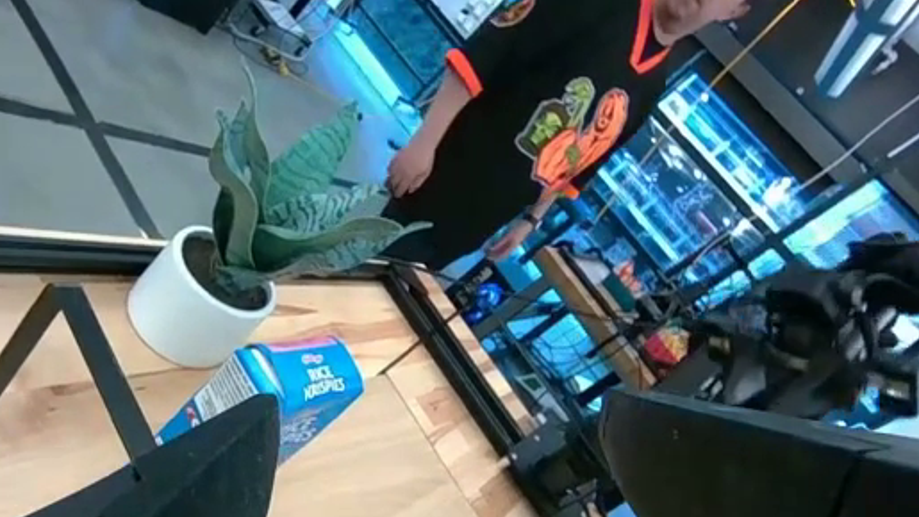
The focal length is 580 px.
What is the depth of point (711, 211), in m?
3.850
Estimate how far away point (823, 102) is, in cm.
360.7
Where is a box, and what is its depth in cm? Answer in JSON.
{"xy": [302, 371], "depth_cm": 28.8}
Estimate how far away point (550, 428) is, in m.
0.807
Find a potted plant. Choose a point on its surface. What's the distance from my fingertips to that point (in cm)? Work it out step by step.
Where the fingertips would meet: at (439, 418), depth ≈ 11.0 cm
Potted plant: at (286, 232), depth ≈ 38.3 cm
Ahead = object depth - fingertip depth = 38.3 - 11.0 = 27.3 cm
Right of the fingertips ≈ -7.6 cm
Down from the fingertips ≈ -7.5 cm
Straight-line distance = sqrt(ahead^2 + right^2 + down^2) = sqrt(27.3^2 + (-7.6)^2 + (-7.5)^2) = 29.3 cm
